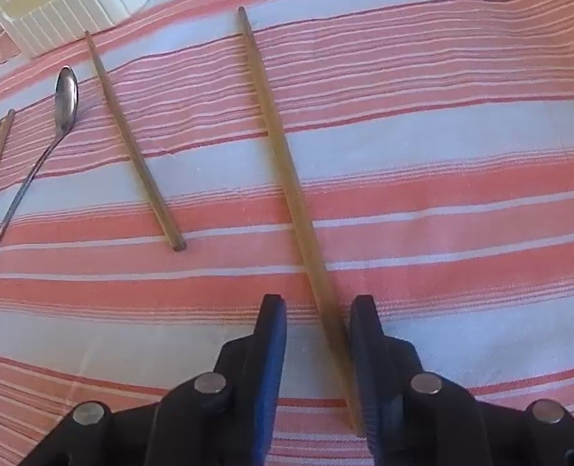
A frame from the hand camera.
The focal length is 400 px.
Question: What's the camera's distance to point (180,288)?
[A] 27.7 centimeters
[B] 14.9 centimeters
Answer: B

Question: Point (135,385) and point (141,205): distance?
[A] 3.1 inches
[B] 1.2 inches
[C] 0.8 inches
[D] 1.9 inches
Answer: A

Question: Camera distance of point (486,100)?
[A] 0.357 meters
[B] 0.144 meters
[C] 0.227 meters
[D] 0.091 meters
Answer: B

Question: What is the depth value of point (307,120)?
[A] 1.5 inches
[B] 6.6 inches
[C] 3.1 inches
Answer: B

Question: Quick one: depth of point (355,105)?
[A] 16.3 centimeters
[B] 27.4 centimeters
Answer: A

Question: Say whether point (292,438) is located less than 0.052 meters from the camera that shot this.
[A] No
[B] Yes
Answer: A

